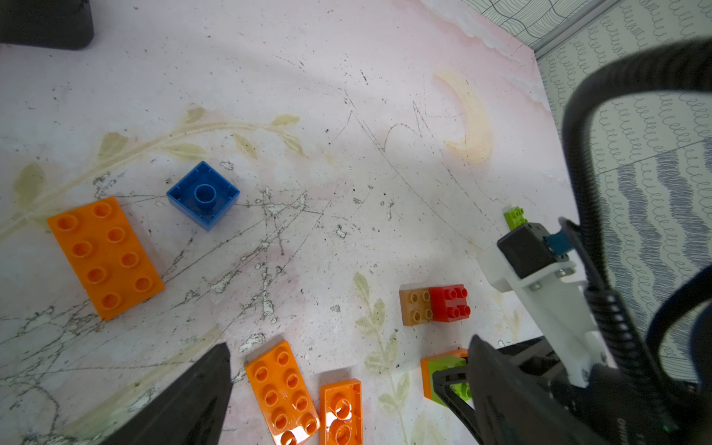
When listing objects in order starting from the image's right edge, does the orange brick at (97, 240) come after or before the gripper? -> after
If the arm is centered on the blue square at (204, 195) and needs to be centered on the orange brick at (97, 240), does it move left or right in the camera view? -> left
